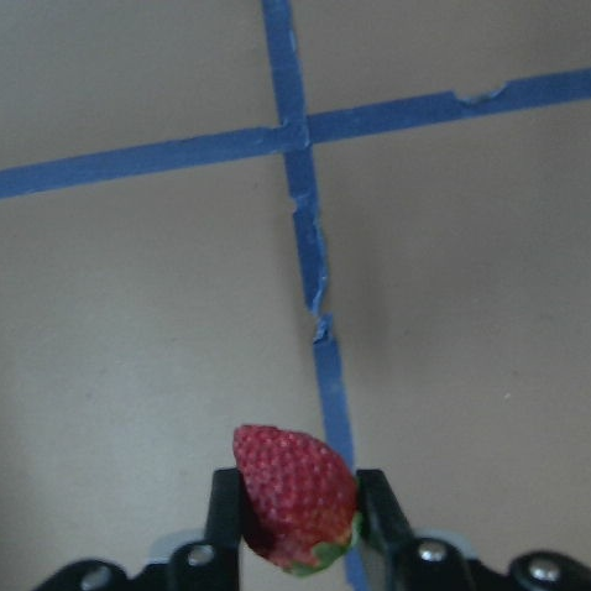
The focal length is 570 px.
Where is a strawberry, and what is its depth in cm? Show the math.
Position in the image: (301, 522)
Opposite edges: (249, 503), (356, 490)
Apparent span = sqrt((356 - 249)^2 + (503 - 490)^2) = 108 px
Physical span: about 2.7 cm
Depth = focal length * physical span / apparent span = 570 * 2.7 / 108 = 14.2 cm
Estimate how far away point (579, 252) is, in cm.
19.6
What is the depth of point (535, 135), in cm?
19.1
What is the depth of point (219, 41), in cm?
19.3
